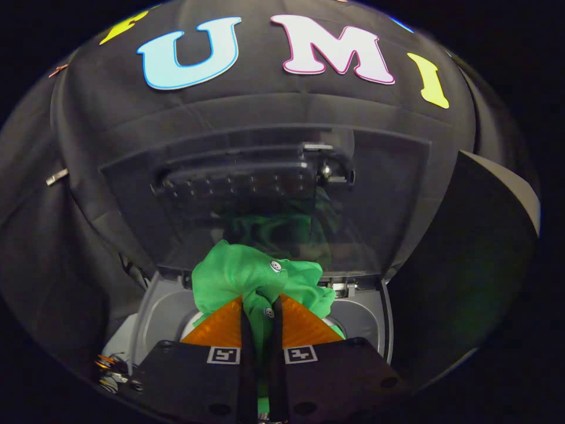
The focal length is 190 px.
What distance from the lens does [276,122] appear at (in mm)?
455

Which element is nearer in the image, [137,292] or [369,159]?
[369,159]

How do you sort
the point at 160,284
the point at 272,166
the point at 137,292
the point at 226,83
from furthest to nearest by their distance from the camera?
the point at 137,292
the point at 226,83
the point at 160,284
the point at 272,166

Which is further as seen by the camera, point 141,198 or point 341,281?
point 341,281

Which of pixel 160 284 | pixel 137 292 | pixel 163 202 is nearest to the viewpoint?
pixel 163 202

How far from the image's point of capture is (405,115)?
442 millimetres

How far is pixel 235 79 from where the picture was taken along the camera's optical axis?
1.206 feet

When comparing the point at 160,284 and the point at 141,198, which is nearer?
the point at 141,198

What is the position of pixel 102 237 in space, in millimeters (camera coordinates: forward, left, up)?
(579, 813, -120)

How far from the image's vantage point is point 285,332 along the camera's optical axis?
8.2 cm

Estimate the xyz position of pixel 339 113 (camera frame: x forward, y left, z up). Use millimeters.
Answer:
(448, -163, 309)

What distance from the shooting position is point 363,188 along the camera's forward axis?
17.0 cm

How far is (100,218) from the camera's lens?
1.796ft

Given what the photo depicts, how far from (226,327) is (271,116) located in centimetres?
50.6

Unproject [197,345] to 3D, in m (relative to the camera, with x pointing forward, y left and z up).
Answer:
(0.057, 0.035, -0.066)

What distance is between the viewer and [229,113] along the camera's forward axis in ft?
1.394

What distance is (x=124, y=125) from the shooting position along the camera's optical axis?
37.2 centimetres

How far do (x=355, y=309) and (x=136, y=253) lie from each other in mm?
930

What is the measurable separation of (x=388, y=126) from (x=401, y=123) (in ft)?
0.190

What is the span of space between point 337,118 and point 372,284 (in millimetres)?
465

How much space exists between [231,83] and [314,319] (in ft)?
1.793

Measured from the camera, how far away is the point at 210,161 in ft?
0.493

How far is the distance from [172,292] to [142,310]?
70 millimetres
